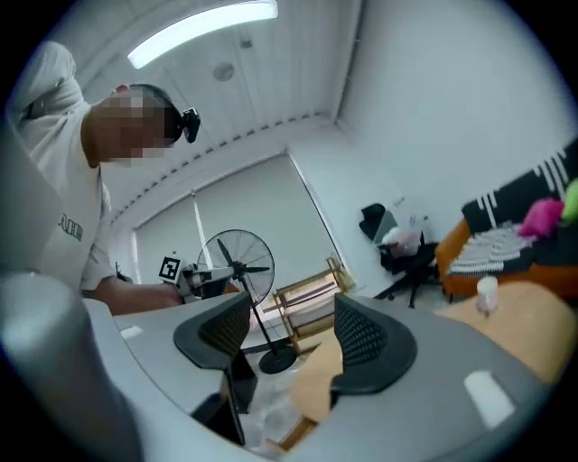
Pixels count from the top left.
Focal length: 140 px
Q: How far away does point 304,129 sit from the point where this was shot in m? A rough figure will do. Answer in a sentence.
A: Point 304,129 lies at roughly 1.9 meters from the camera.
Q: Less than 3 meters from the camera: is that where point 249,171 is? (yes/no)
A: yes
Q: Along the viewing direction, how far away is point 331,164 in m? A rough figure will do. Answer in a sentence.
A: The camera sees point 331,164 at a depth of 1.8 meters.
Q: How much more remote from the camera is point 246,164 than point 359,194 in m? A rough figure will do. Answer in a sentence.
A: Seen from the camera, point 246,164 lies further off than point 359,194 by about 0.3 meters.
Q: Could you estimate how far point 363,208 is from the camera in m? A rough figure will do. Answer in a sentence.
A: Point 363,208 sits 1.6 meters from the camera.
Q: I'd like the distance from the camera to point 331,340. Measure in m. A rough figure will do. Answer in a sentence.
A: Point 331,340 has a depth from the camera of 0.6 meters.
